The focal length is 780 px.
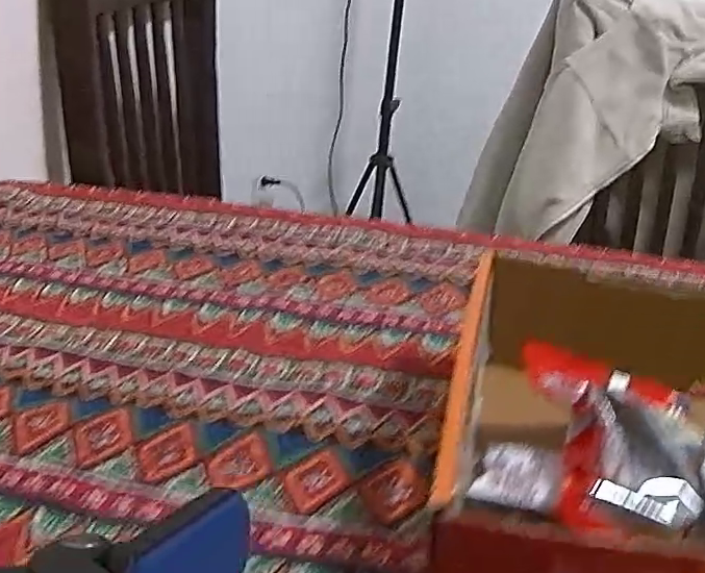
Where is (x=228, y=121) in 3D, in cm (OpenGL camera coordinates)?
(-22.0, 28.3, -132.1)

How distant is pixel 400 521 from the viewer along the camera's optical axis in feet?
1.058

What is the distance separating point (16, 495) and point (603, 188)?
37.60 inches

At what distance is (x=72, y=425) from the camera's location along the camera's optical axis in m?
0.367

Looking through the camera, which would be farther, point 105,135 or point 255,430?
point 105,135

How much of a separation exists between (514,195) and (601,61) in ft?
0.771

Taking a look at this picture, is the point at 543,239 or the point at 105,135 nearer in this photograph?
the point at 105,135

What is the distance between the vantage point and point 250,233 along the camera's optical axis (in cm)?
60.9

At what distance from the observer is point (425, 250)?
60.3 centimetres

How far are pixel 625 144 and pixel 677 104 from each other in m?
0.104

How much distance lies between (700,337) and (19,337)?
0.402 metres

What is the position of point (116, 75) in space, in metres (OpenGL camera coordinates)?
(-0.283, 0.243, -0.862)

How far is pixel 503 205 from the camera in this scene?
3.741ft

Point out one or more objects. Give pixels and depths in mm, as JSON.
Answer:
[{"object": "bench", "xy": [90, 359], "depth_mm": 426}]

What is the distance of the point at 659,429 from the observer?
11.69 inches

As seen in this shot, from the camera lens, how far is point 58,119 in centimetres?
81.0

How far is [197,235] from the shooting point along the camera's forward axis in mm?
600

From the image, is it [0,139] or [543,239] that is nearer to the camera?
[0,139]
